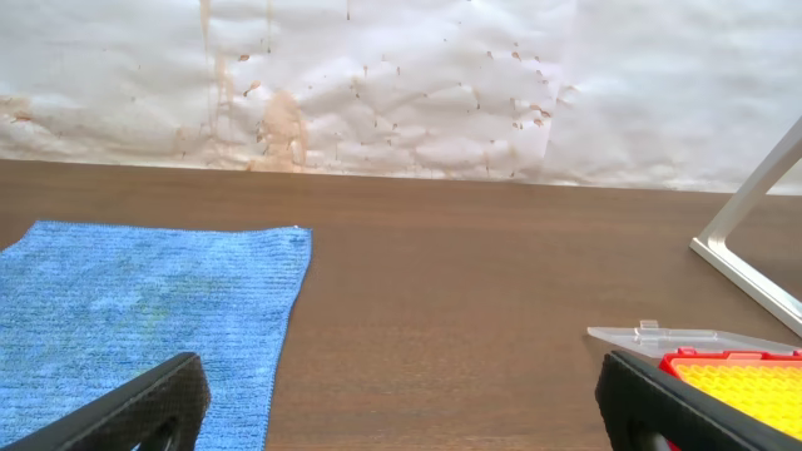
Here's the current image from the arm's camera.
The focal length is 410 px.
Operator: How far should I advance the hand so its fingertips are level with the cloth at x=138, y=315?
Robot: 180 mm.
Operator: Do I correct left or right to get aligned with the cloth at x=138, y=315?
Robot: Left.
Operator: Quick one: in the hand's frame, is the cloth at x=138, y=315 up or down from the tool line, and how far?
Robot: Down 139 mm.
